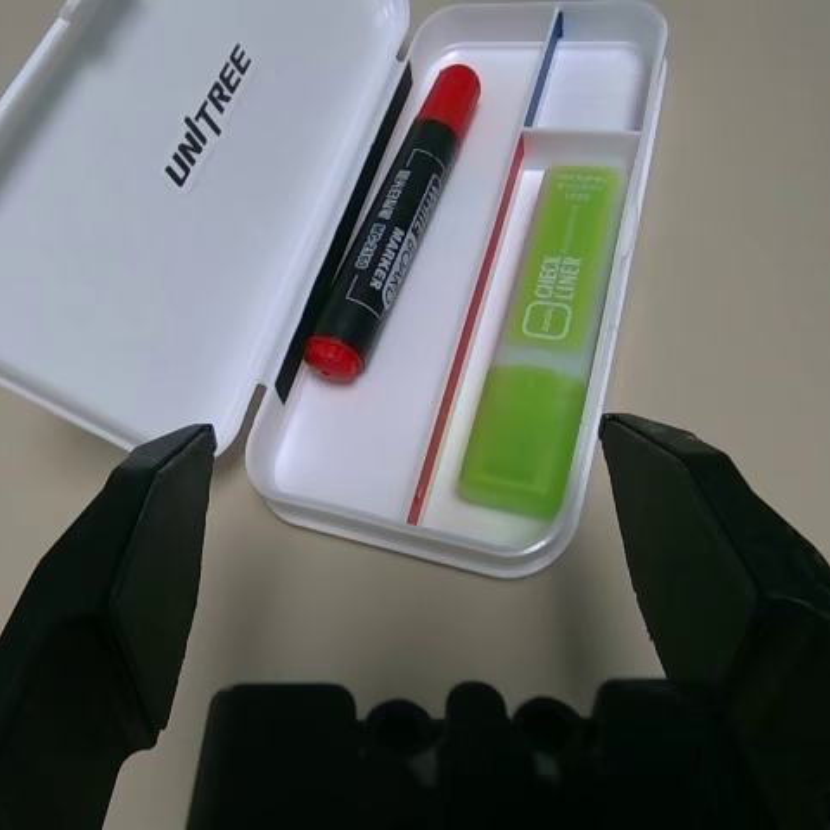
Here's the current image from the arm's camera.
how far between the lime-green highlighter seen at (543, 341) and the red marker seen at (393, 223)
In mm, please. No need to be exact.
Around 60 millimetres, point to point.

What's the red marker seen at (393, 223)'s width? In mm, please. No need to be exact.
Approximately 17 millimetres.

